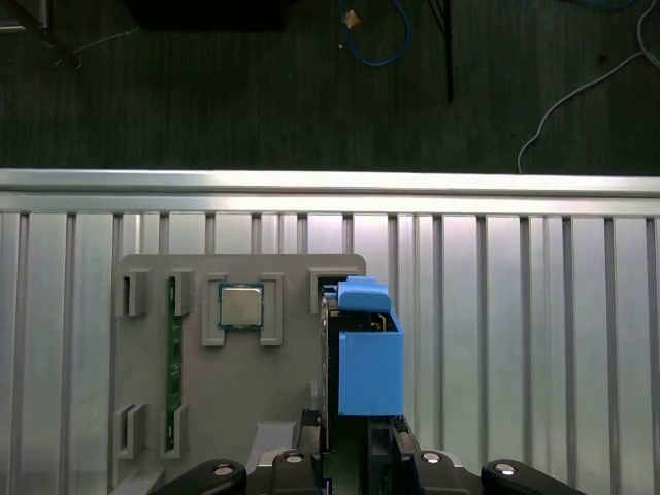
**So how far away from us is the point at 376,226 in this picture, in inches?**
14.1 inches.

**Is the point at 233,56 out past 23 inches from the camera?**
yes

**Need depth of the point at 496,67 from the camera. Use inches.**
Somewhere near 48.3 inches.

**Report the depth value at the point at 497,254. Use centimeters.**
That's 36.2 centimeters.

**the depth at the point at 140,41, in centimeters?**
About 116.8 centimeters from the camera.

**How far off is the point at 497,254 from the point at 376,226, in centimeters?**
It comes to 11.1 centimeters.

